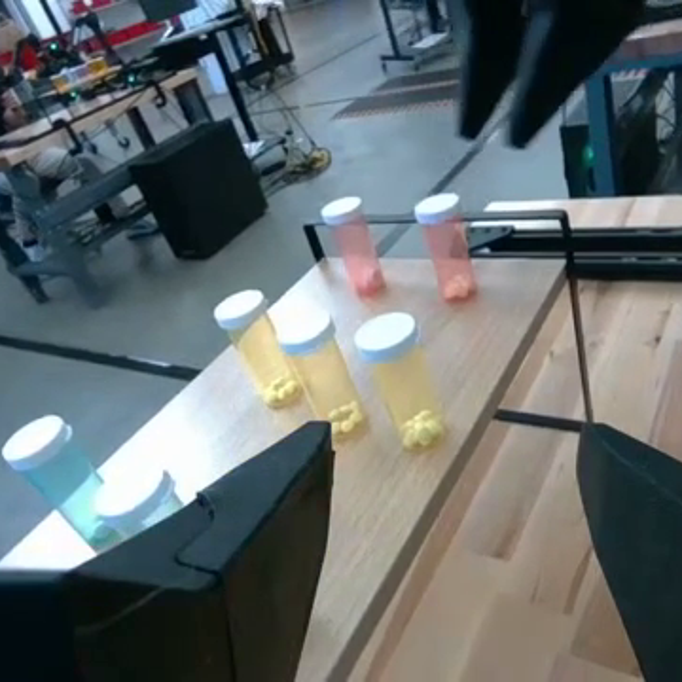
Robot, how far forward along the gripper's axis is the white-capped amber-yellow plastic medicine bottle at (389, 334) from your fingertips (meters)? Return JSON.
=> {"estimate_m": 0.143}
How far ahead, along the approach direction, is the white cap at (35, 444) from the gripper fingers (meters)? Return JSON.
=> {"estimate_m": 0.132}
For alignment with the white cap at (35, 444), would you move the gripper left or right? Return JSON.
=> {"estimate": "left"}
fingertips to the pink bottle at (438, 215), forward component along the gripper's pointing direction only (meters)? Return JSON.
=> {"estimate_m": 0.255}
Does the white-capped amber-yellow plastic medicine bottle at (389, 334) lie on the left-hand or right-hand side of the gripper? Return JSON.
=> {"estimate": "left"}
